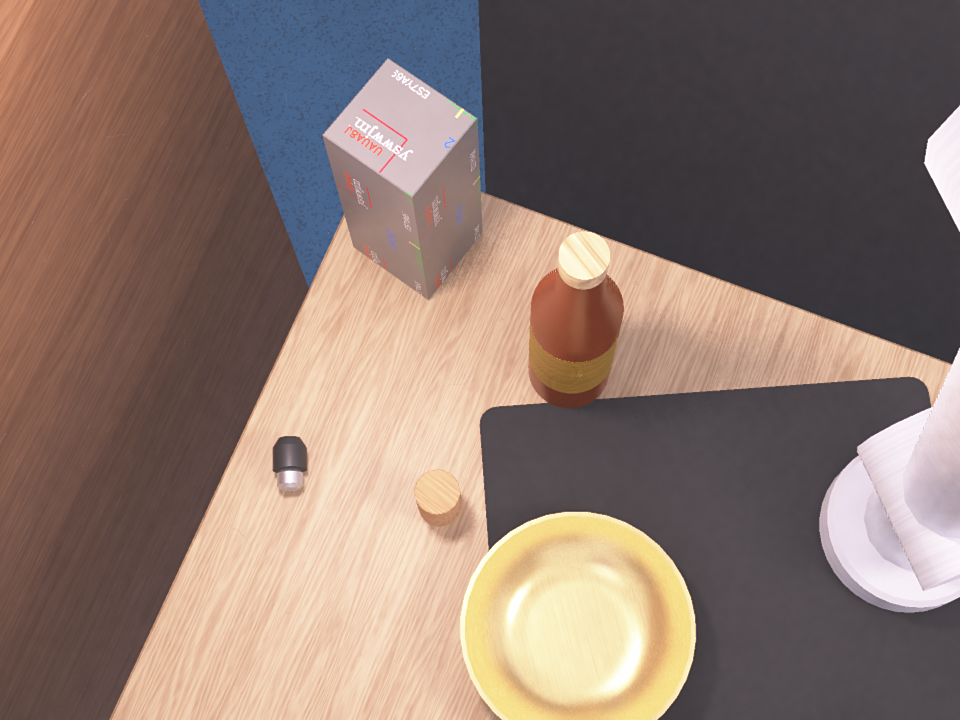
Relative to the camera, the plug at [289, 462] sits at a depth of 104 centimetres.
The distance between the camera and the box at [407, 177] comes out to 92 centimetres.
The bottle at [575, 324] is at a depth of 92 centimetres.
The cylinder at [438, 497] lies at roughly 101 centimetres from the camera.
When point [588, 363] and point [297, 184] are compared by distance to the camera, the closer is point [588, 363].
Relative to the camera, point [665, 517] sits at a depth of 104 centimetres.
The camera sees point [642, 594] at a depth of 102 centimetres.
